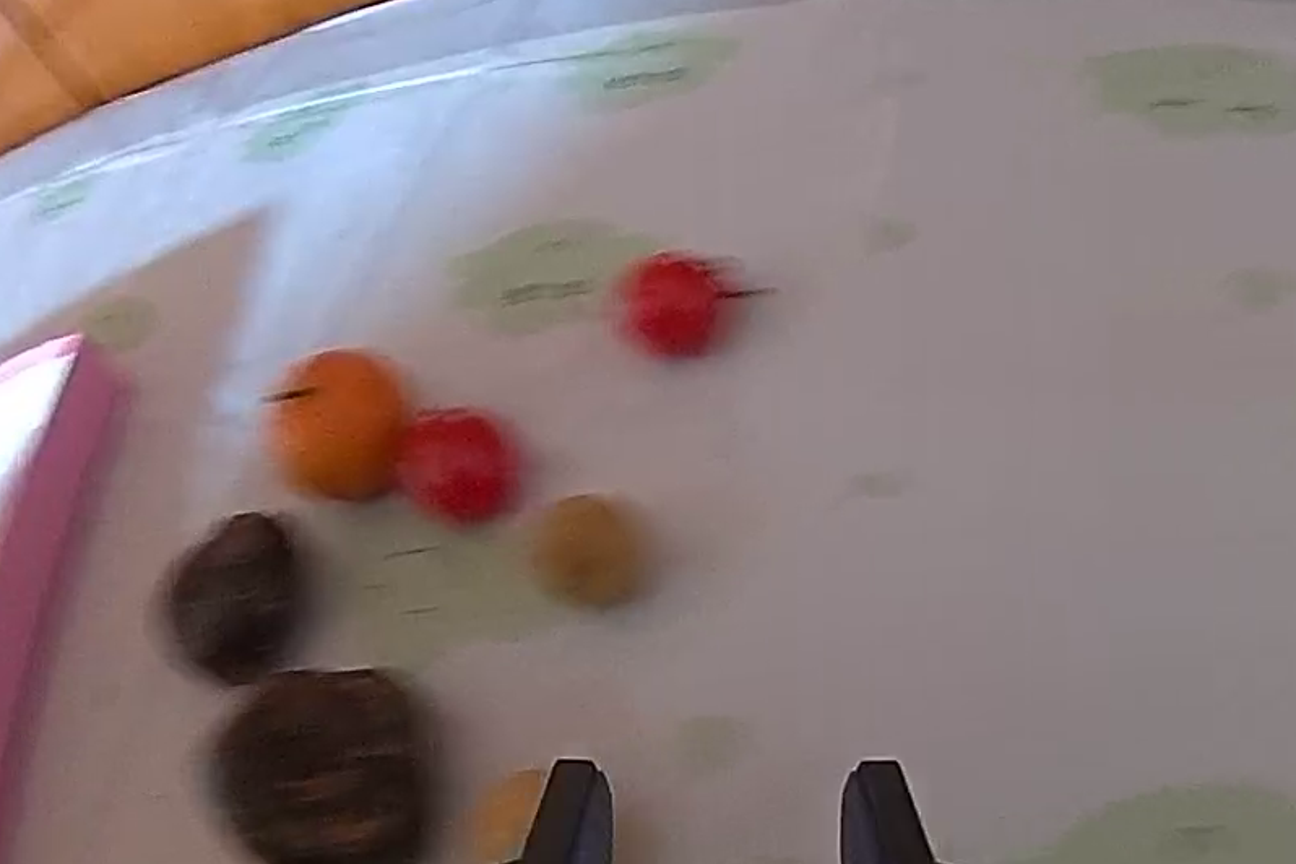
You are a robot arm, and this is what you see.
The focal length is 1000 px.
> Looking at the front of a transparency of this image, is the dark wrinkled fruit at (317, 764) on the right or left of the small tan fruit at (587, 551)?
left
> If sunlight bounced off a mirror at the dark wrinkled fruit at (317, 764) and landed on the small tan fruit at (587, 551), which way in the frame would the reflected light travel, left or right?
right
